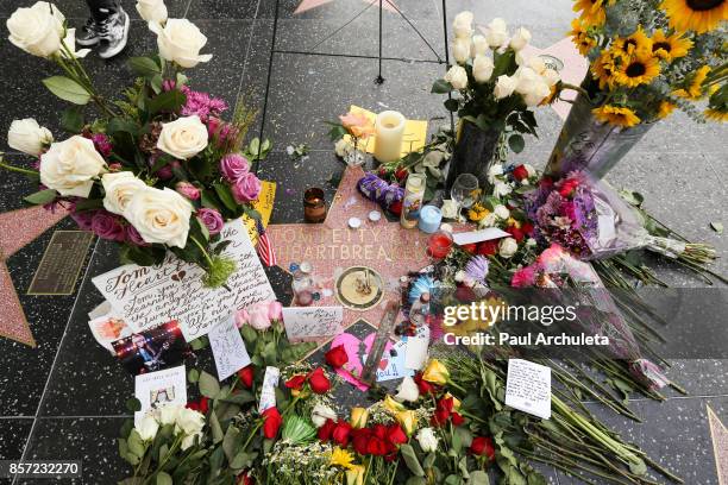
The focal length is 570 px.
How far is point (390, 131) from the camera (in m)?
1.917
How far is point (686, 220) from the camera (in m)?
1.960
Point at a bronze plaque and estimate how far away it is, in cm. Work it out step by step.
Pixel: (61, 263)
Opposite edges: (42, 294), (82, 231)
Size in pixels = √((82 − 42)² + (294 − 231)²) = 75 px
Real size ≈ 24.4 cm
Depth = focal length × real size ÷ size in pixels = 570 × 24.4 ÷ 75 = 185.4 cm
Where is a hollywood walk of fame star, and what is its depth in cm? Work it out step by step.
Pixel: (352, 247)
Opposite edges: (268, 227), (425, 265)
Size in pixels = √((425 − 268)² + (265 − 227)²) = 162 px
Real size ≈ 52.7 cm
Depth = focal length × real size ÷ size in pixels = 570 × 52.7 ÷ 162 = 185.4 cm
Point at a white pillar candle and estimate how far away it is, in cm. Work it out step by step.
Pixel: (389, 136)
Opposite edges: (384, 162), (391, 111)
Size in pixels = √((391 − 384)² + (162 − 111)²) = 51 px
Real size ≈ 17.8 cm
Depth = focal length × real size ÷ size in pixels = 570 × 17.8 ÷ 51 = 198.9 cm
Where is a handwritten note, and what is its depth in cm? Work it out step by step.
Pixel: (186, 289)
Opposite edges: (110, 301), (264, 275)
Size in pixels = √((264 − 110)² + (301 − 275)²) = 156 px
Real size ≈ 42.8 cm
Depth = focal length × real size ÷ size in pixels = 570 × 42.8 ÷ 156 = 156.4 cm
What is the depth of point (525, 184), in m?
1.940
